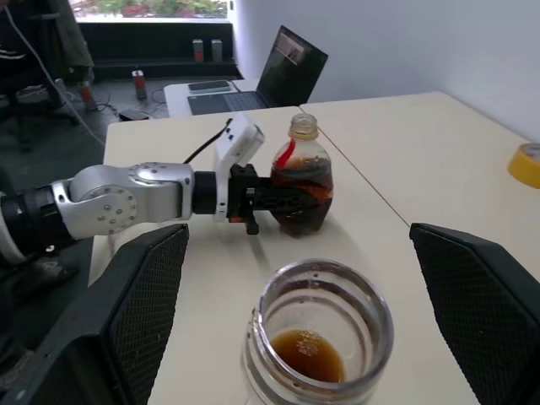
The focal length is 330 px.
Less than 0.2 m from the camera: is that where pixel <235, 334> is? Yes or no?
=> No.
Distance to pixel <238, 126> exceeds distance to pixel <299, 285> by how much?
=> Pixel <238, 126> sits 0.172 m further back.
In terms of distance from the camera, by what margin does pixel <470, 119> exceed pixel <310, 281>?
=> 0.559 m behind.
Depth ordering question: pixel <445, 291> in front of pixel <16, 196> relative to the camera? Yes or no?
=> Yes.
Not the pixel distance, the real one: how far is pixel <445, 291> from pixel <299, 285>?
=> Roughly 0.091 m.
Distance of pixel <310, 281> relative to pixel <16, 196>?
=> Straight line: 0.282 m.
How much is the distance from pixel <238, 126> to pixel <470, 119>?
=> Roughly 0.626 m.
